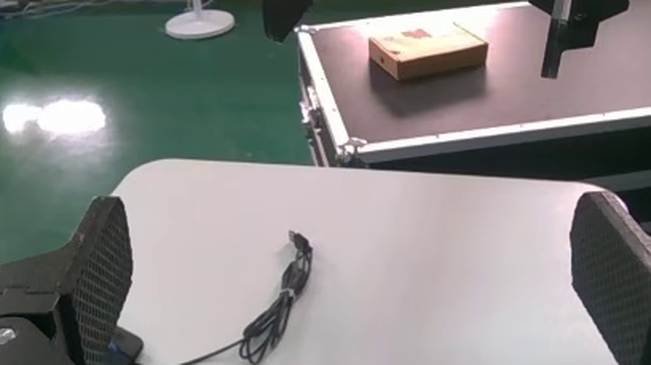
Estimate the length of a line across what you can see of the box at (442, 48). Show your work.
True span ≈ 28.6 cm
Edges: (373, 60), (486, 41)
Apparent span = √((486 − 373)² + (60 − 41)²) = 115 px
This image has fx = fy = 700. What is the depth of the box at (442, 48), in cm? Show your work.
Distance = focal length × true span ÷ apparent span = 700 × 28.6 ÷ 115 = 174.1 cm
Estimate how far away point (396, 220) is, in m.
0.75
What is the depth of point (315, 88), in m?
1.65
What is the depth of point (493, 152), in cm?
146.5
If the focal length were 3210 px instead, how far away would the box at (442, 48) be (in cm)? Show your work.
Distance = focal length × true span ÷ apparent span = 3210 × 28.6 ÷ 115 = 798.3 cm
